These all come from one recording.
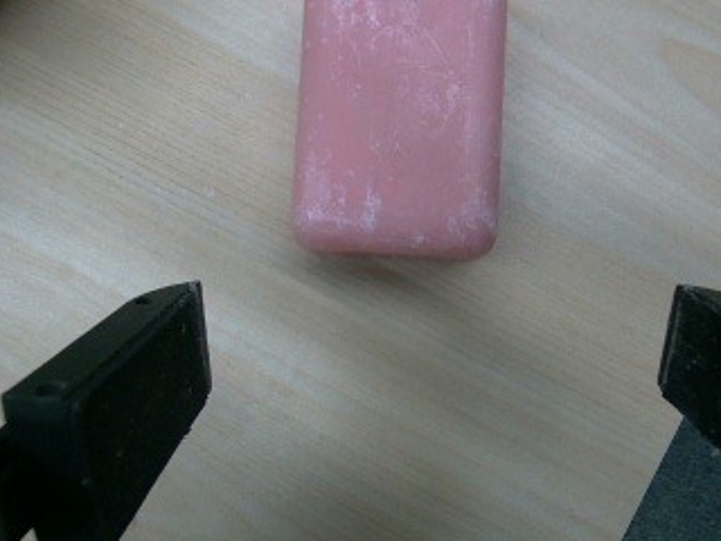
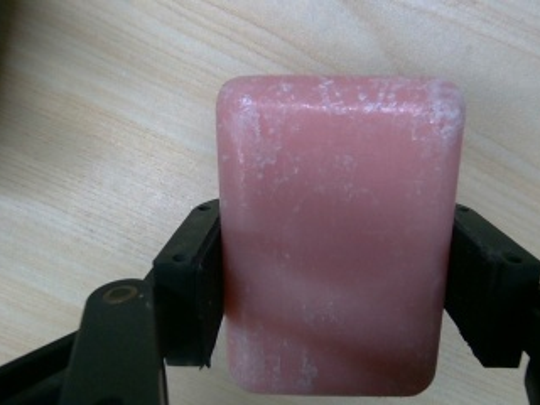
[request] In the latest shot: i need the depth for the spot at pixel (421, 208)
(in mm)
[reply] 66
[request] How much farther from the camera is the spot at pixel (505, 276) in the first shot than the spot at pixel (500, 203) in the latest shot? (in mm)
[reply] 21
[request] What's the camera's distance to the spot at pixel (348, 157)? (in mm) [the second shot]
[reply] 65
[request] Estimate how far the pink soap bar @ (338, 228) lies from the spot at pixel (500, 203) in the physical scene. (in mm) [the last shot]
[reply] 92
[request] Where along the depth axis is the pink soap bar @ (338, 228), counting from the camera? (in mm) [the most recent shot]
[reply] 68
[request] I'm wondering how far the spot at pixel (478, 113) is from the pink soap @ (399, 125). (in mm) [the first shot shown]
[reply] 19
